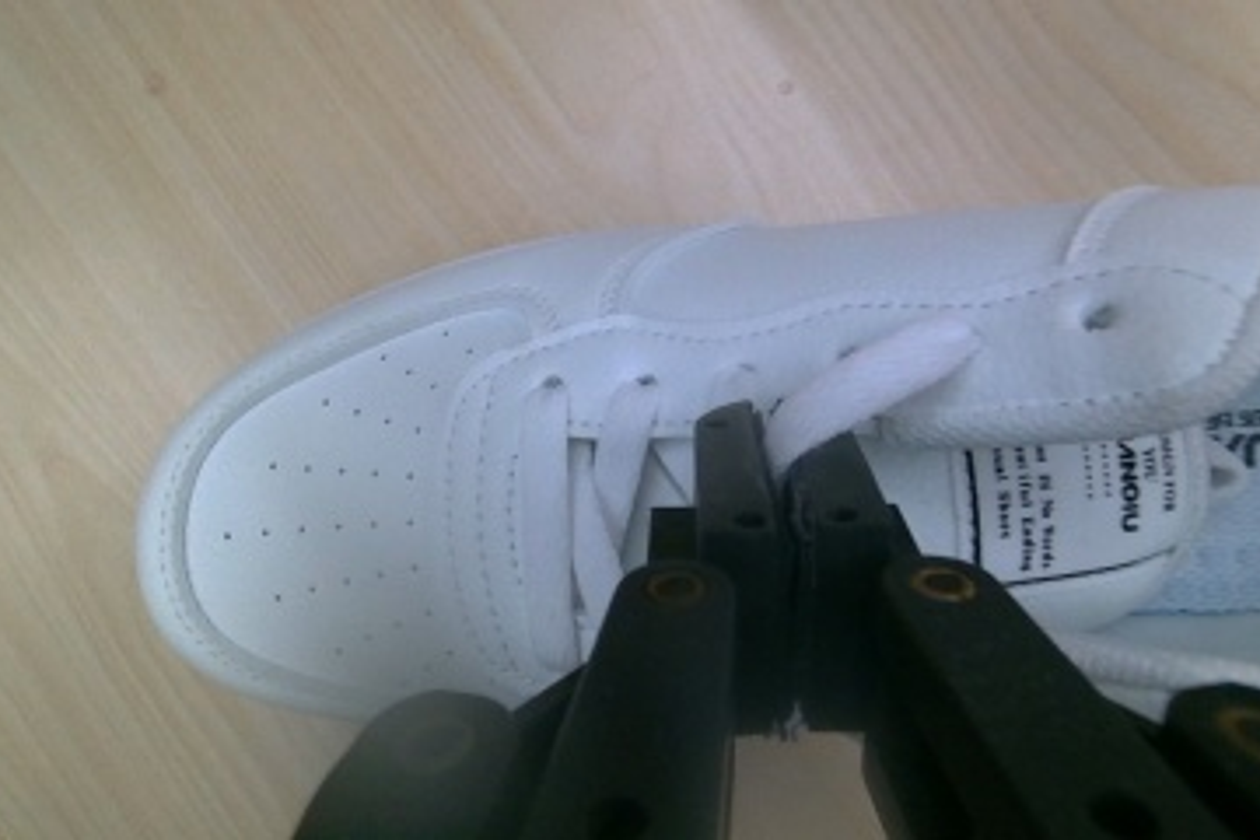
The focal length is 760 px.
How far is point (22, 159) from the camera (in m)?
0.196
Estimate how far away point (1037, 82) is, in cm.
18.8
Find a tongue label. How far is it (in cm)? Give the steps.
Location: (1083, 509)
Edge pixels: (967, 518), (1194, 500)
Apparent size = sqrt((1194 - 967)^2 + (518 - 500)^2) = 228 px
Actual size ≈ 3.5 cm
Depth = focal length * actual size / apparent size = 760 * 3.5 / 228 = 11.7 cm
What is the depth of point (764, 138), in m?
0.190
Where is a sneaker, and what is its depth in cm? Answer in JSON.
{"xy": [491, 446], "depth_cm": 11.7}
